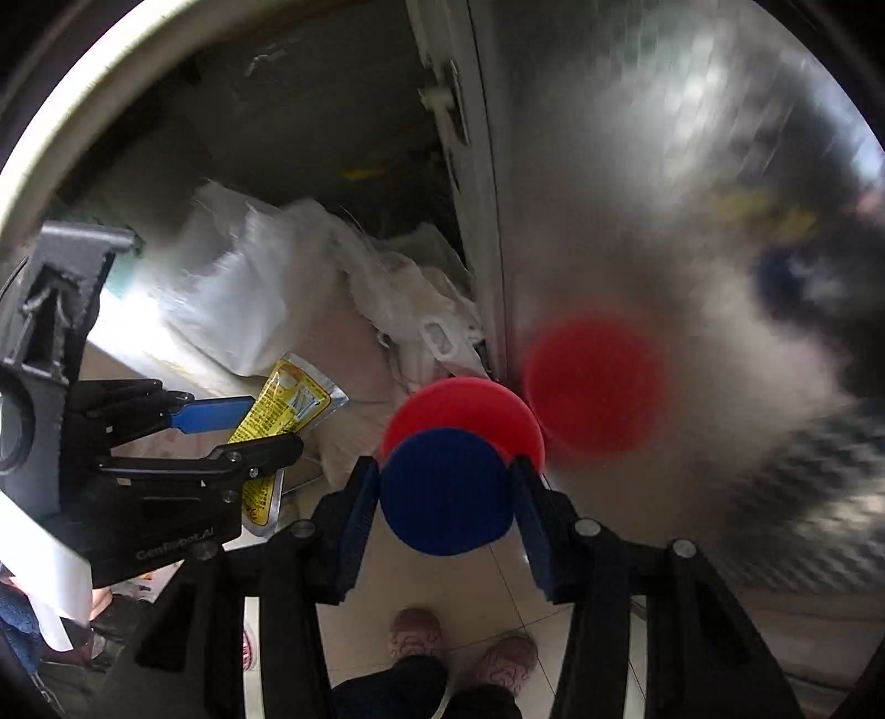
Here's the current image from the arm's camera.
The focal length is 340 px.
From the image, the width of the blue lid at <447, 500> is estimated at 0.042 m.
